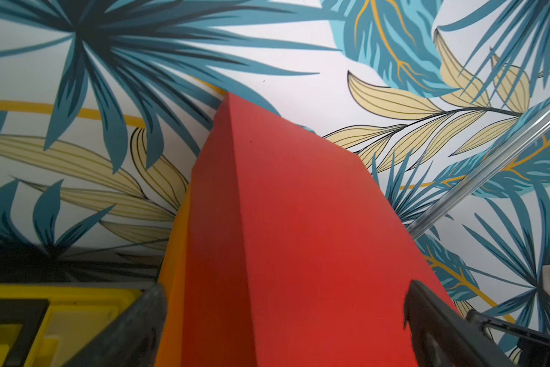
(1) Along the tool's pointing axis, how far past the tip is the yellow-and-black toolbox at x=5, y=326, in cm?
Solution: approx. 11cm
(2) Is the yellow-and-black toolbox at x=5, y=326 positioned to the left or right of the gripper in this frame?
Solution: left
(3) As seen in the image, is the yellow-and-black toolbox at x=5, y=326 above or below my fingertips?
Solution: below
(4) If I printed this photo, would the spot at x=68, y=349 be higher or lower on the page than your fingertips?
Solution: lower
